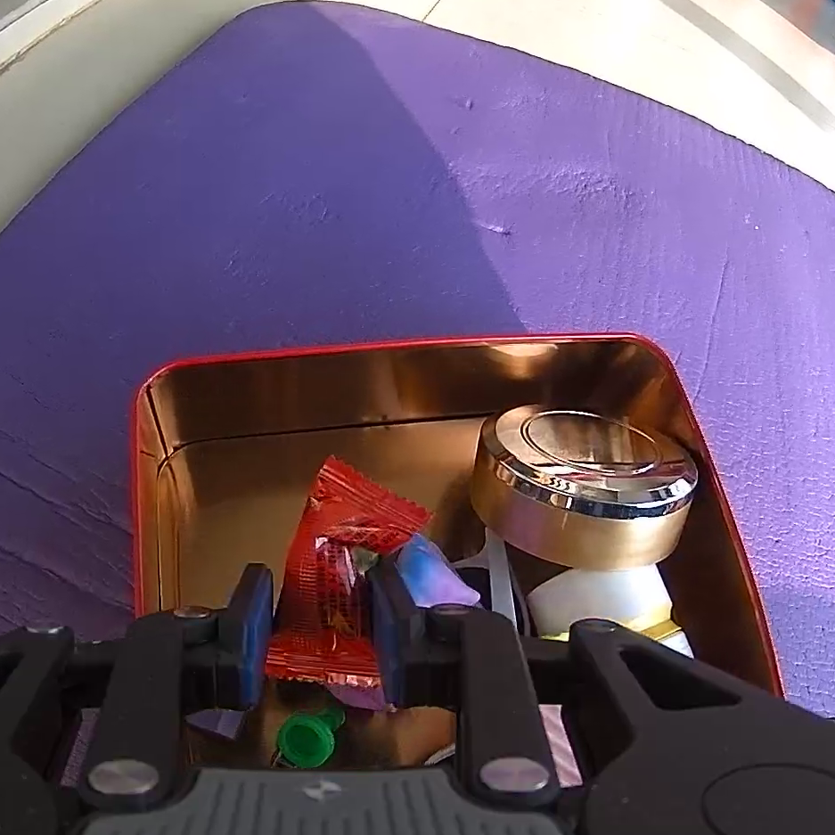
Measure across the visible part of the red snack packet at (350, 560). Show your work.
True size ≈ 4.6 cm
Edges: (314, 681), (374, 483)
Apparent size = √((374 - 314)² + (681 - 483)²) = 207 px
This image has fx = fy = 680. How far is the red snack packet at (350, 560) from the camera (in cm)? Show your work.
Distance from the camera = focal length × true size / apparent size = 680 × 4.6 / 207 = 15.1 cm
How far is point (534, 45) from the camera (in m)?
0.47
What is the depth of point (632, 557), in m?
0.17
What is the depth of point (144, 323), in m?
0.27
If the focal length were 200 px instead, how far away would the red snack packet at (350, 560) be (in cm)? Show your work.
Distance from the camera = focal length × true size / apparent size = 200 × 4.6 / 207 = 4.4 cm
